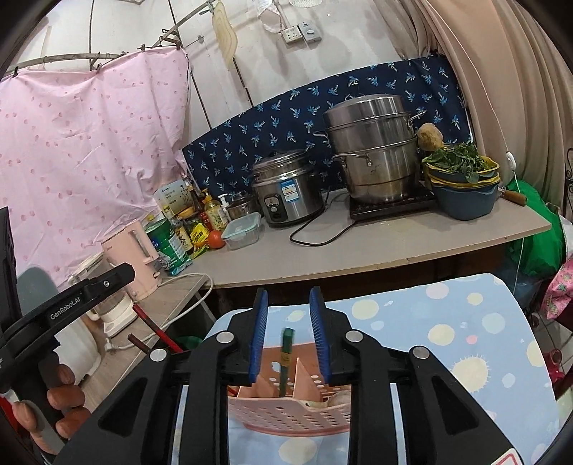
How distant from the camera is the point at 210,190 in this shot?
1182 millimetres

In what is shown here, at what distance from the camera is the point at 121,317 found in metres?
0.49

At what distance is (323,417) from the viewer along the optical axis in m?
0.18

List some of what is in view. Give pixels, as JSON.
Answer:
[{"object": "green stick", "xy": [287, 361]}]

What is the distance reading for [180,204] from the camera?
1.07 meters

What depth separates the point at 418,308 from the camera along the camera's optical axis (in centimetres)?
34.0

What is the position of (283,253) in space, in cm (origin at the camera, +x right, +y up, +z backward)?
(-1.2, -3.9, -65.2)

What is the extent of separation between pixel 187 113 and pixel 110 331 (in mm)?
1181

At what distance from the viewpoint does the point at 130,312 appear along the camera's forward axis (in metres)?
0.51

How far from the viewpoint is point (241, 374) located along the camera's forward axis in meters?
0.06

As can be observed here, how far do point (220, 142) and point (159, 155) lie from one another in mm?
326

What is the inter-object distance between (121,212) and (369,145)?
0.95m

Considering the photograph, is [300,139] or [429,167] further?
[300,139]

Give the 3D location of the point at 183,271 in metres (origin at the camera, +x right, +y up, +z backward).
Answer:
(-0.407, -0.121, -0.790)

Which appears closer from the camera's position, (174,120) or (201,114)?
(174,120)

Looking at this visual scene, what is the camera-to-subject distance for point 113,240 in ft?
1.80

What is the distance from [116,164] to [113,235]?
40.4cm

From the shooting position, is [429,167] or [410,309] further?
[429,167]
